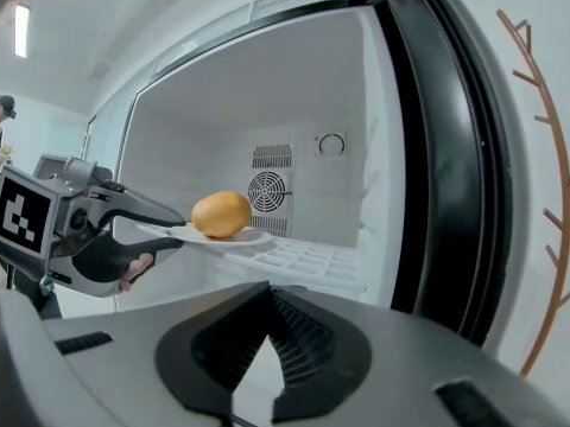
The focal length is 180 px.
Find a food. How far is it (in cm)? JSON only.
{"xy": [223, 214], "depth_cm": 21.3}
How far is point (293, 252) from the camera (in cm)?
22.2
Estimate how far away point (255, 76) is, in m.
0.211
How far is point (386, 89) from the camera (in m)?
0.093
